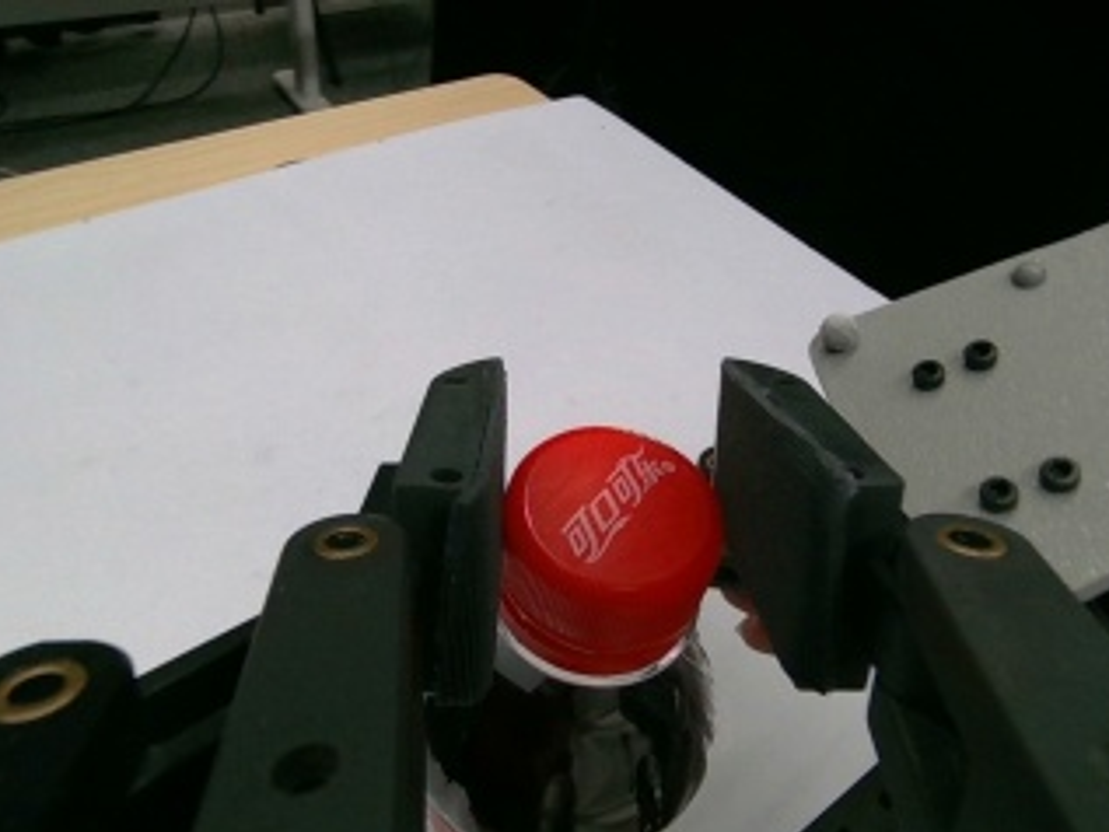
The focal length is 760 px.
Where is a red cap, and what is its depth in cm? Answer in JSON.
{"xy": [613, 533], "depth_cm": 10.0}
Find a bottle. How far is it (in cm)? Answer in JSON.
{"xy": [578, 767], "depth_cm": 13.4}
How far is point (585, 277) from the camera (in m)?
0.476
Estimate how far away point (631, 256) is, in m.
0.499
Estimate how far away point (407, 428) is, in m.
0.374
